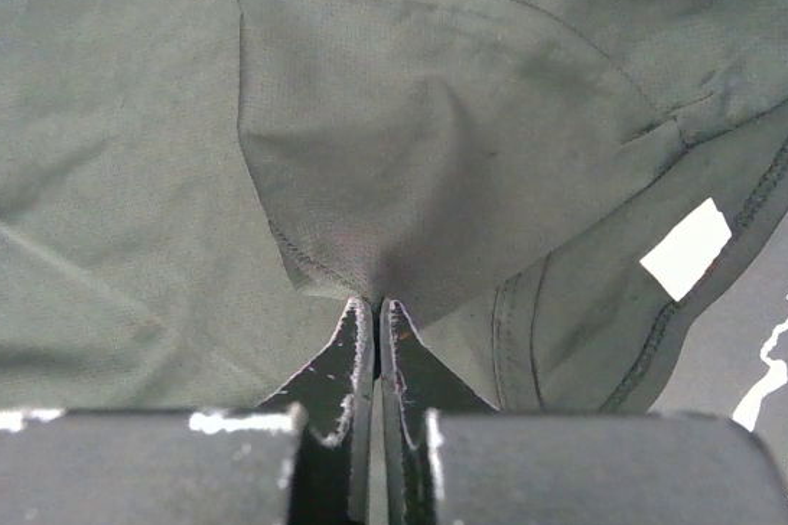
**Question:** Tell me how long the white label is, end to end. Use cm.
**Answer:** 3.1 centimetres

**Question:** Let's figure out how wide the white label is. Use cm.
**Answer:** 1.9 centimetres

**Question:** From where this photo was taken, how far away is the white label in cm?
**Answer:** 20.0 centimetres

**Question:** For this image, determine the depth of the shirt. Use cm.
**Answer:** 20.1 centimetres

